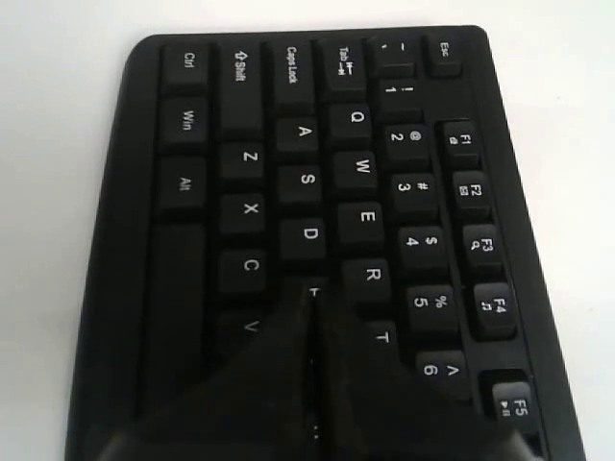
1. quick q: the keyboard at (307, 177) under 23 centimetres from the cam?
Yep.
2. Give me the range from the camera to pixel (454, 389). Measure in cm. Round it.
13
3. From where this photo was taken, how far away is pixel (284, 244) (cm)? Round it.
15
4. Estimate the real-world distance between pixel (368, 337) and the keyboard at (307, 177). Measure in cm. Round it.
8
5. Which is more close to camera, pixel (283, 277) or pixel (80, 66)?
pixel (283, 277)
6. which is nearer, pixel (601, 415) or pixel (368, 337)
pixel (368, 337)
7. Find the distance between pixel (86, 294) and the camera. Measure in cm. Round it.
15
